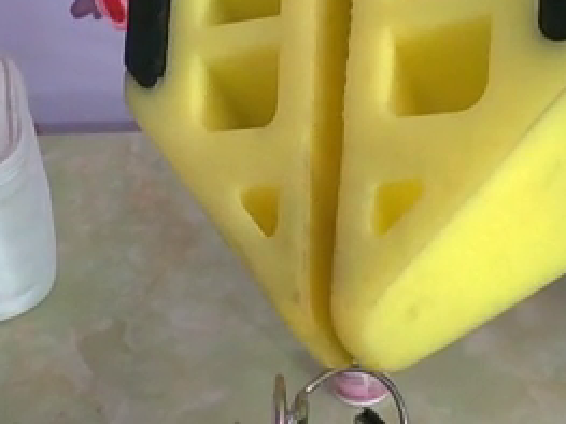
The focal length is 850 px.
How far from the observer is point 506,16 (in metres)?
0.083

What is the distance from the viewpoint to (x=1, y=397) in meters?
0.434

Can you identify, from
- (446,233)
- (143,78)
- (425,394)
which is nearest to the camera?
(446,233)

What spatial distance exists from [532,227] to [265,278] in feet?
0.093

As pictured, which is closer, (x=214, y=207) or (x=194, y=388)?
(x=214, y=207)

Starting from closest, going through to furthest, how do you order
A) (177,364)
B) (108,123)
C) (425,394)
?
(425,394) → (177,364) → (108,123)

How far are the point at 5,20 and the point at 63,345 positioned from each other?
0.383 metres

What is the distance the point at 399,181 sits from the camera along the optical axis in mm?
85

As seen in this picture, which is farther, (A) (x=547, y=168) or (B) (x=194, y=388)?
(B) (x=194, y=388)

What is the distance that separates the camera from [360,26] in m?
0.091

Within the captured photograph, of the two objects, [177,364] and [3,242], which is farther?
[3,242]

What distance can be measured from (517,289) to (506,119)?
0.072 ft

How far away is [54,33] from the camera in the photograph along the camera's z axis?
2.429ft

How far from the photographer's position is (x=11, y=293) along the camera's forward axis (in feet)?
1.605

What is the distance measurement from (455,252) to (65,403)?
377 millimetres

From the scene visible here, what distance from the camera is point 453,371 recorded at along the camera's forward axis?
42.5 cm

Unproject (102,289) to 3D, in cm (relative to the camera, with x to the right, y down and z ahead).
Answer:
(-11.0, 4.7, 51.4)

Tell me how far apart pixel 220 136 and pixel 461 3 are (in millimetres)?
30

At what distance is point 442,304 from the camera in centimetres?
8.8

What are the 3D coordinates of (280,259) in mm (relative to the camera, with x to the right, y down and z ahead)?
(0, 5, 88)

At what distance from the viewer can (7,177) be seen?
467mm

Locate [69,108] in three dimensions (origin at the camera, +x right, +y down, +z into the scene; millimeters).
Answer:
(-195, -94, 772)

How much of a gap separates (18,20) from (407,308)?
2.360ft
